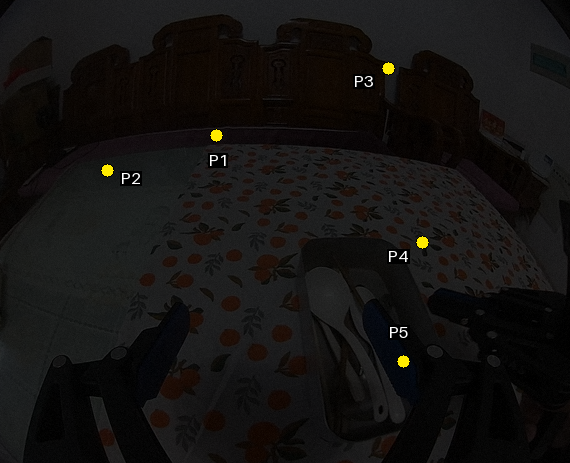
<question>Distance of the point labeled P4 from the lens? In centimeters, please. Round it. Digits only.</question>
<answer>36</answer>
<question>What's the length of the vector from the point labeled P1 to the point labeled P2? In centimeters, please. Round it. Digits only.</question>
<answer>58</answer>
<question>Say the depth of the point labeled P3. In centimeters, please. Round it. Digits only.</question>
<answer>105</answer>
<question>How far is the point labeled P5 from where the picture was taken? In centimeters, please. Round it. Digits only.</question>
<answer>7</answer>
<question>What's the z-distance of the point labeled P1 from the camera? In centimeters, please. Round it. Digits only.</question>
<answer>99</answer>
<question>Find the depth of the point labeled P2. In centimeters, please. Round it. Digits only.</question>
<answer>51</answer>
